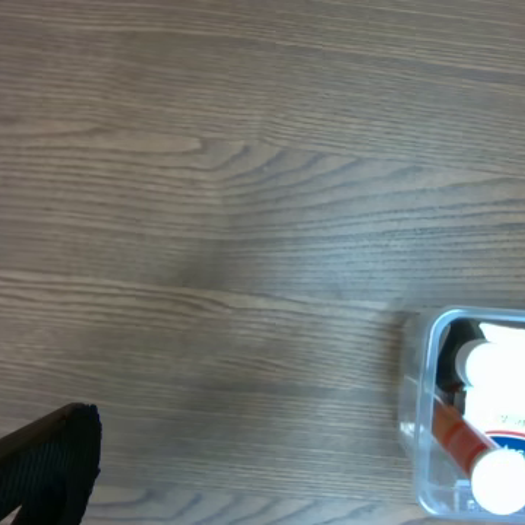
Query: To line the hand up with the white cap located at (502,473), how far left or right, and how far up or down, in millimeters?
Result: right: 97 millimeters, then down: 142 millimeters
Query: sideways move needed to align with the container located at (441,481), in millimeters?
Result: right: 80 millimeters
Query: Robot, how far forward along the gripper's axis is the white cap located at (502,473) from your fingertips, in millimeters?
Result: 109 millimeters
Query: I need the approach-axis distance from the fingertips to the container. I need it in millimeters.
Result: 153 millimeters
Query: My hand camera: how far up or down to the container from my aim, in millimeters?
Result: down: 203 millimeters
